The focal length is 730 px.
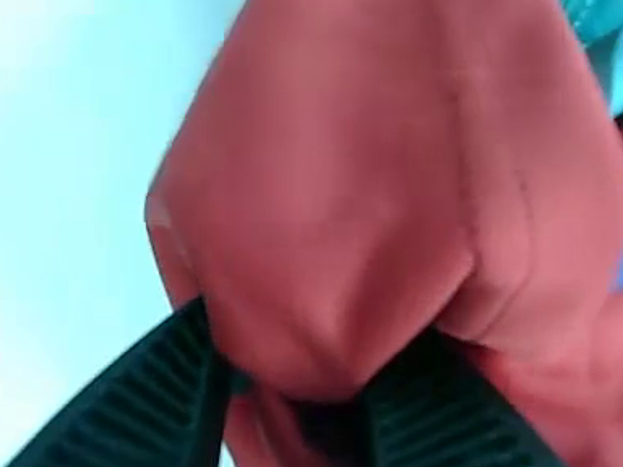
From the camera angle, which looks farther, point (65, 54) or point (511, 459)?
point (65, 54)

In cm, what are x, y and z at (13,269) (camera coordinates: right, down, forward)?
(-10.4, 1.3, 26.0)

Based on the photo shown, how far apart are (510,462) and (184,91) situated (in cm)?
18.5

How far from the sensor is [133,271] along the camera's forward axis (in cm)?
25.5

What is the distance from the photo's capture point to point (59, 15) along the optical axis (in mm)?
251

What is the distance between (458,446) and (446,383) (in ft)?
0.041

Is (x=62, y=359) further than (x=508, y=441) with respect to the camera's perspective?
Yes

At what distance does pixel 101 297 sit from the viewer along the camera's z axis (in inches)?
10.11

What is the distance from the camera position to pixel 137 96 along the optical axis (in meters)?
0.247

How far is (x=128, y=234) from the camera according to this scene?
0.831 feet

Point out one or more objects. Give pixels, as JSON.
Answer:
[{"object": "red shirt", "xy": [393, 132]}]

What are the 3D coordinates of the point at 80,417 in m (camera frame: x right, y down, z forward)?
(-0.030, 0.024, 0.096)

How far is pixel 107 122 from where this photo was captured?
0.250 m

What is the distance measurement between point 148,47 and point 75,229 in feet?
0.221

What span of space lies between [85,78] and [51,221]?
0.051 m

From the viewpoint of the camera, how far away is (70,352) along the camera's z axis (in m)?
0.260

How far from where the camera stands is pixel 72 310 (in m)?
0.259

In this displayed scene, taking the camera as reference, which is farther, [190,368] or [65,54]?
[65,54]
